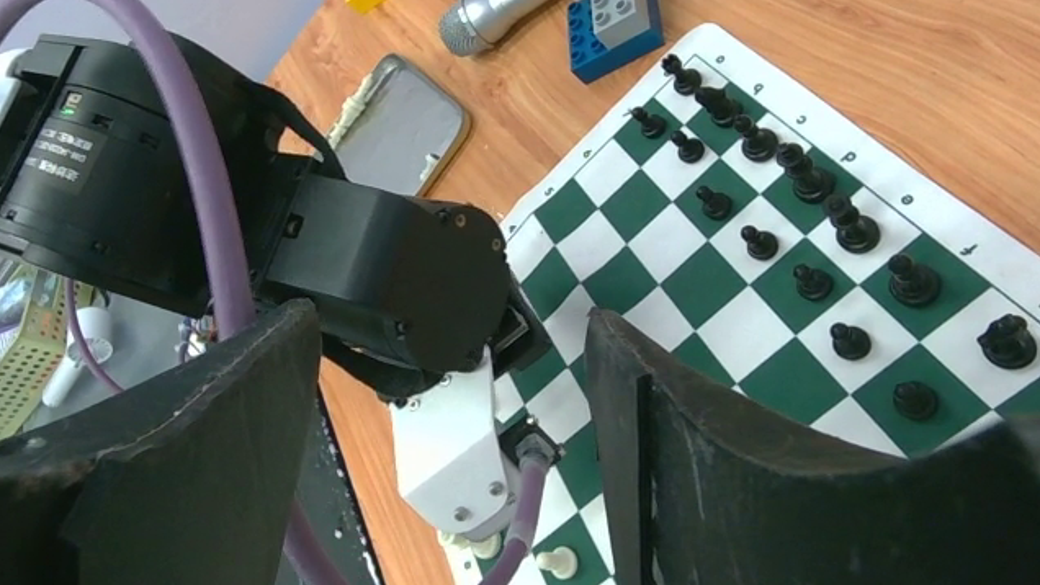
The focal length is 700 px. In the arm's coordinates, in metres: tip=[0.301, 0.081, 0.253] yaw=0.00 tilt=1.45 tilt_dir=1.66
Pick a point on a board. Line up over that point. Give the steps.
Board: pixel (615, 245)
Going straight down, the gripper lands at: (801, 493)
Gap right in the image ≈ -0.076 m
Gap up in the image ≈ 0.156 m
Image right, in the arm's axes = (cos(yaw), sin(yaw)) = (cos(0.00), sin(0.00)) = (1.000, 0.000)
Image up, in the arm's axes = (-sin(yaw), cos(yaw)) = (0.000, 1.000)
Move = gap right · image right + gap up · image up = -0.076 · (1.000, 0.000) + 0.156 · (0.000, 1.000) = (-0.076, 0.156) m
New position = tip + move = (0.301, 0.081) + (-0.076, 0.156) = (0.225, 0.237) m
Distance to move = √((-0.076)² + 0.156²) = 0.174 m
Lined up before the move (within 0.02 m)? 0.174 ≥ 0.02, so no
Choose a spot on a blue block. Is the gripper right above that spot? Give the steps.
Blue block: pixel (597, 59)
Going straight down, the gripper lands at: (801, 493)
Gap right in the image ≈ -0.063 m
Gap up in the image ≈ 0.292 m
Image right, in the arm's axes = (cos(yaw), sin(yaw)) = (cos(0.00), sin(0.00)) = (1.000, 0.000)
Image up, in the arm's axes = (-sin(yaw), cos(yaw)) = (0.000, 1.000)
Move = gap right · image right + gap up · image up = -0.063 · (1.000, 0.000) + 0.292 · (0.000, 1.000) = (-0.063, 0.292) m
New position = tip + move = (0.301, 0.081) + (-0.063, 0.292) = (0.238, 0.373) m
Distance to move = √((-0.063)² + 0.292²) = 0.299 m
Lined up (within 0.02 m)? 0.299 ≥ 0.02, so no
